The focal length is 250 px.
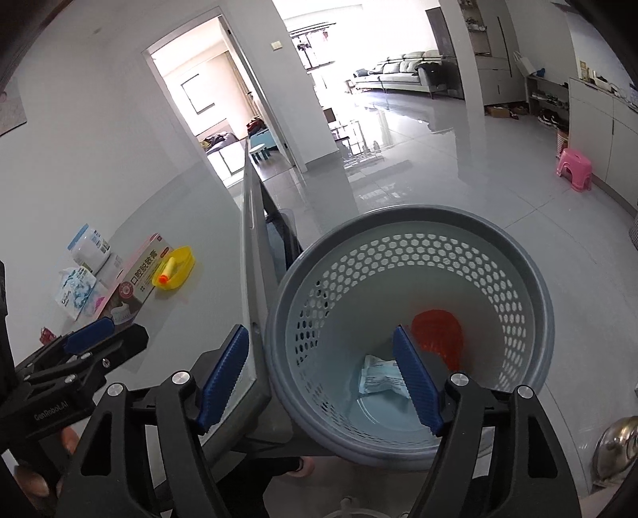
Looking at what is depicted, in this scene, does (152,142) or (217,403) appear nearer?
(217,403)

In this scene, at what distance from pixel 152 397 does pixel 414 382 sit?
97 millimetres

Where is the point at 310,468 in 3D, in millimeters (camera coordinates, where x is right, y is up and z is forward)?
(-33, -677, 646)

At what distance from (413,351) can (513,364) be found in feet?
0.576

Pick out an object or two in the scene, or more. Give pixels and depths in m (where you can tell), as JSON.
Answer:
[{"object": "pale blue wrapper", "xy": [379, 379]}, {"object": "grey perforated bin", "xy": [415, 279], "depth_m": 0.330}, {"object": "tissue pack", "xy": [78, 291]}]

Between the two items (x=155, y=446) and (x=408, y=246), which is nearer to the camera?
(x=155, y=446)

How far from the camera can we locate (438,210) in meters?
0.249

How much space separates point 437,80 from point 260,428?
4.782 meters

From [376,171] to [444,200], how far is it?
2.383 feet

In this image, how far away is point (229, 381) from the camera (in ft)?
0.281

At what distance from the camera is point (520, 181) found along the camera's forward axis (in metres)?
1.233

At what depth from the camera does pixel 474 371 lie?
0.269 metres

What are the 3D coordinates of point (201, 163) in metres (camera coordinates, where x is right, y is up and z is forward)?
(-0.542, 0.496, 0.948)

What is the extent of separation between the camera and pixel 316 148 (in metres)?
2.227

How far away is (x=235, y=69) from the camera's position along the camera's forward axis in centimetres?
406.5

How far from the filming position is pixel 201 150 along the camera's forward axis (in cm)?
202.4

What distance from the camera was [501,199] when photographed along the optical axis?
1.206 meters

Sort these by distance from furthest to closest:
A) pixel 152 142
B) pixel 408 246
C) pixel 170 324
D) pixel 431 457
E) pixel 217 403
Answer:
pixel 152 142 > pixel 408 246 > pixel 170 324 > pixel 431 457 > pixel 217 403
